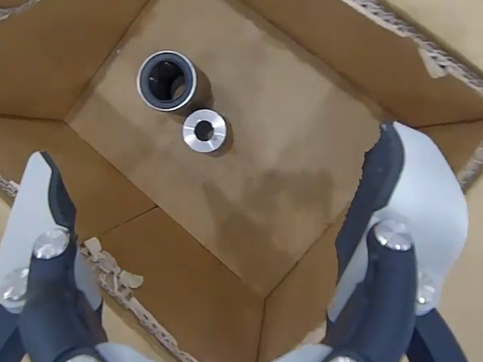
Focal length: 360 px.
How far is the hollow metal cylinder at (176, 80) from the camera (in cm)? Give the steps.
Physical span ≈ 5.0 cm
Opposite edges: (150, 107), (193, 64)
Apparent span = sqrt((193 - 150)^2 + (107 - 64)^2) = 61 px
Distance = focal length * physical span / apparent span = 360 * 5.0 / 61 = 29.5 cm
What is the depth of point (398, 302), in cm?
7.2
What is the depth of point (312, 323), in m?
0.208
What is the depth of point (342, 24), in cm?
22.8
